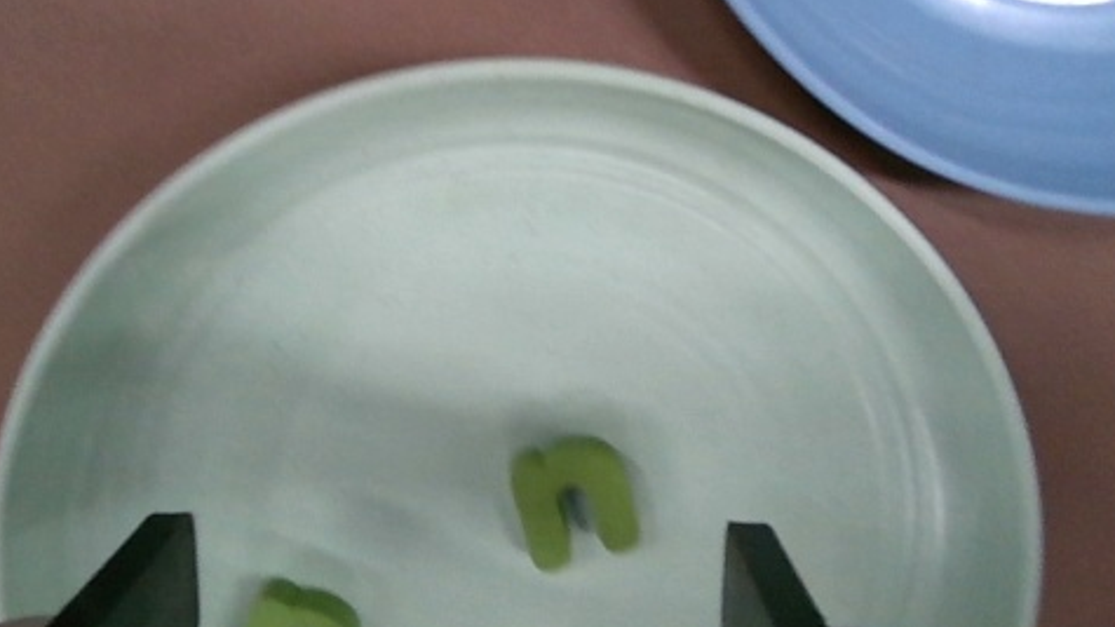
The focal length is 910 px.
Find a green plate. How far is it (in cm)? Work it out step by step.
Location: (886, 332)
Endpoints: (5, 418), (1022, 418)
Span in pixels = 1022 - 5 = 1017 px
Physical span ≈ 18.4 cm
Distance from the camera = focal length × physical span / span in pixels = 910 × 18.4 / 1017 = 16.5 cm
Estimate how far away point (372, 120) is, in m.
0.16
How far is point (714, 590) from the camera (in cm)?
19.5
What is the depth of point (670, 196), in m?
0.18
